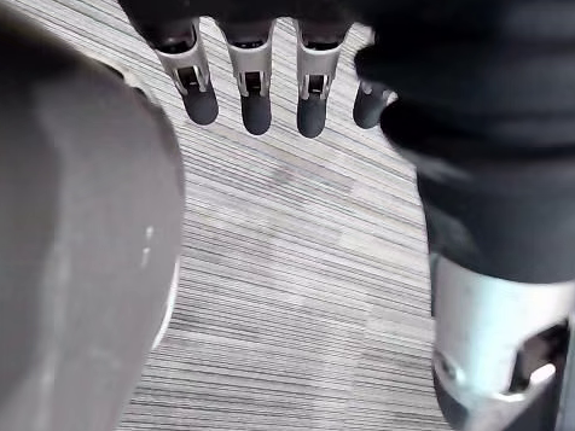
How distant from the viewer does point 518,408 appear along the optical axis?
9.0 cm

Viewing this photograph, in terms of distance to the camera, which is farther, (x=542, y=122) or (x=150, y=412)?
(x=150, y=412)

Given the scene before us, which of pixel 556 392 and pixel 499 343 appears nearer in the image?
pixel 499 343

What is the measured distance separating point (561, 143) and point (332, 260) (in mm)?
638

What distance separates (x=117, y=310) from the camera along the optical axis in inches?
5.49

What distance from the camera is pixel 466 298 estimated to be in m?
0.079

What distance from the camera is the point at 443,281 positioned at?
8.3cm

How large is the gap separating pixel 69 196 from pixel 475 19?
0.384ft

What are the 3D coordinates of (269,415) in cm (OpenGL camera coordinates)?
(-3.0, -34.5, -62.8)

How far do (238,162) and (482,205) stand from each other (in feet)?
1.887

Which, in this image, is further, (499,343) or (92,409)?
(92,409)

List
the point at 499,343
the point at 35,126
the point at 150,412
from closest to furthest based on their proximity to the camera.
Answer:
the point at 499,343 < the point at 35,126 < the point at 150,412

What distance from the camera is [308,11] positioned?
0.279 ft

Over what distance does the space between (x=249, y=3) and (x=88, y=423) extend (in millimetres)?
153

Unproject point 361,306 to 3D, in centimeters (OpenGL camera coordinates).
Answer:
(14.5, -17.6, -70.4)

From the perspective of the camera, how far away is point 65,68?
0.129 m

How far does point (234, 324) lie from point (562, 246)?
59.0cm

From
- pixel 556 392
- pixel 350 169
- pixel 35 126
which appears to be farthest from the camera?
pixel 556 392

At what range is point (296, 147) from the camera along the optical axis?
2.166 ft

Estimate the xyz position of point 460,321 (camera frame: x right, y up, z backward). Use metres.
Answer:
(0.040, -0.024, -0.082)

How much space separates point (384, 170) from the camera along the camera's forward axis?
0.732m

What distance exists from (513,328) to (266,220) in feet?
1.855

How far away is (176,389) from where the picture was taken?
0.571m
